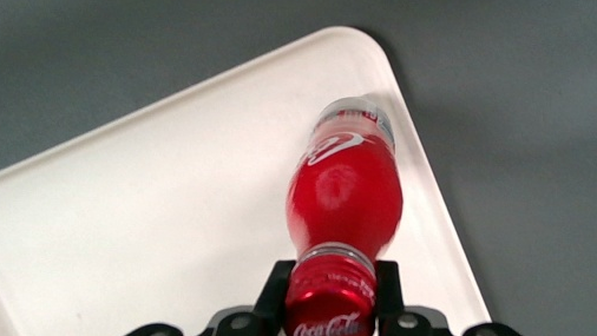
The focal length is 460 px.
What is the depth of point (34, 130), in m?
0.338
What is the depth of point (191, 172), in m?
0.332
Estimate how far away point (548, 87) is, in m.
0.302
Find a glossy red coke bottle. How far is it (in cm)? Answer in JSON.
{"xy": [341, 197], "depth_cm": 17.0}
